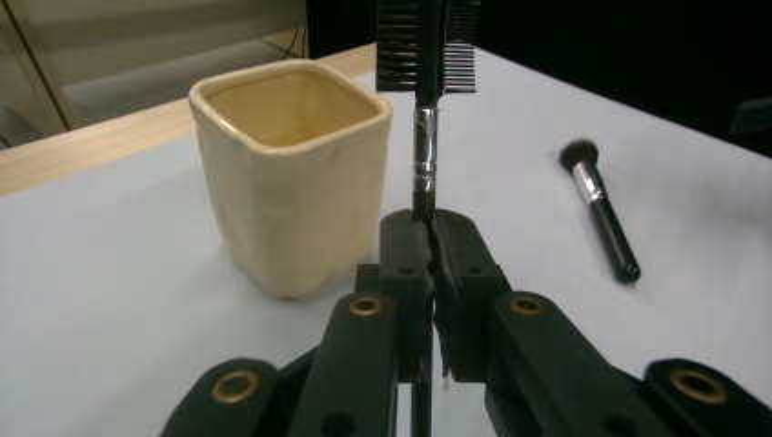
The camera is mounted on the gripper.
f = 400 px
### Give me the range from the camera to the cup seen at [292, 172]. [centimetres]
The camera is 16.8 cm from the cup seen at [292, 172].

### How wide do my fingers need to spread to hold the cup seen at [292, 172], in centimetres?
Roughly 9.9 cm.

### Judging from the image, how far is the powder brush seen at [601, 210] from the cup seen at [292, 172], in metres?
Close to 0.261 m.

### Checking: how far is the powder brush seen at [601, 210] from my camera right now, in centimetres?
31.8 cm, roughly.

